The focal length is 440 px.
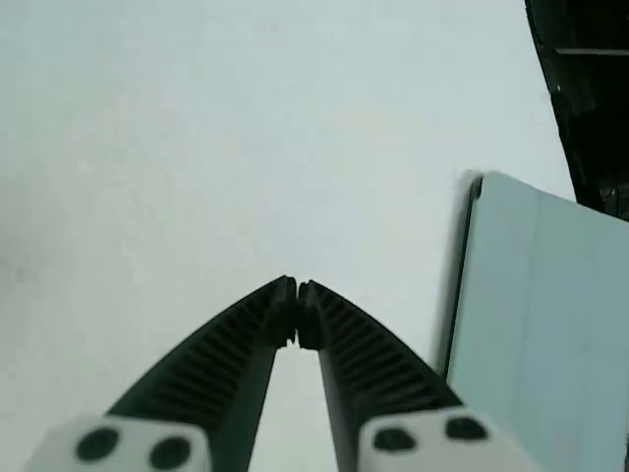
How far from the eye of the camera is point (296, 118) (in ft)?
1.114

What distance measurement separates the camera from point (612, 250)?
1.314ft

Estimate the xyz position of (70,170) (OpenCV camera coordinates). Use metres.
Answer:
(-0.161, -0.042, 0.283)

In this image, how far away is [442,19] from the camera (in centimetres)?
40.0

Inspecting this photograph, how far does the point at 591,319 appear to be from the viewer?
380 mm

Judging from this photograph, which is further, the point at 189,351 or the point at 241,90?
the point at 241,90

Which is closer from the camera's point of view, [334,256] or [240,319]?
[240,319]

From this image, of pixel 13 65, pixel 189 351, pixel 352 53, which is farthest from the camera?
pixel 352 53

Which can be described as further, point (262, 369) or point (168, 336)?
point (168, 336)

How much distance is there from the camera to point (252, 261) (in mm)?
312

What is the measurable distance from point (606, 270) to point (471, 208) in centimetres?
14.2

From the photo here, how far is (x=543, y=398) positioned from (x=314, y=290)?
0.310 meters

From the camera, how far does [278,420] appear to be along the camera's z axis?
0.994ft

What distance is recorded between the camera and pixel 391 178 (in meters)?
0.357

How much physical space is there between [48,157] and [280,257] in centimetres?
16.1

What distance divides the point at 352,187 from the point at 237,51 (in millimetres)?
133

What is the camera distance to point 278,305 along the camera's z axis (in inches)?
4.55

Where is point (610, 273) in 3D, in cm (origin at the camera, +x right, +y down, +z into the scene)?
(25.5, 3.3, 39.5)

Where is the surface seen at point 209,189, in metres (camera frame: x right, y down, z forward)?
(-0.079, -0.033, 0.310)

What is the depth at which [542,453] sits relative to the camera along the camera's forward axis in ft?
1.137

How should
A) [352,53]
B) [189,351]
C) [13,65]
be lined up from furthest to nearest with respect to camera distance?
1. [352,53]
2. [13,65]
3. [189,351]

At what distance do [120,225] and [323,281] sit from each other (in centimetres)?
14.3

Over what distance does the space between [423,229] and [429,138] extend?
80mm
